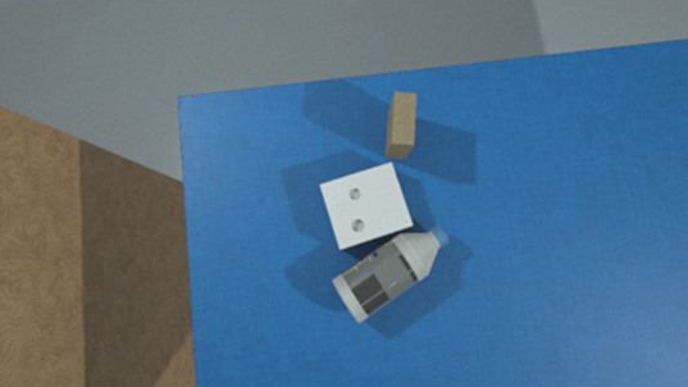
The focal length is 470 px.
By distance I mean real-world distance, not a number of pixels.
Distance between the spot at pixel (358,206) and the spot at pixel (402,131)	12.3 centimetres
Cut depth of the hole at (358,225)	0.8 centimetres
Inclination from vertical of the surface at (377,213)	90°
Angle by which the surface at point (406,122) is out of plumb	90°
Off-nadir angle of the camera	7°
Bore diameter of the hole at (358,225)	1.8 centimetres
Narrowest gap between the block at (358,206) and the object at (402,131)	1.5 centimetres
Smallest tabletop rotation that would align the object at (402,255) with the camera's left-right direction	33°
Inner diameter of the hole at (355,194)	1.6 centimetres
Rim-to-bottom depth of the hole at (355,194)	0.7 centimetres
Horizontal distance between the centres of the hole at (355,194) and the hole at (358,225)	4.4 centimetres
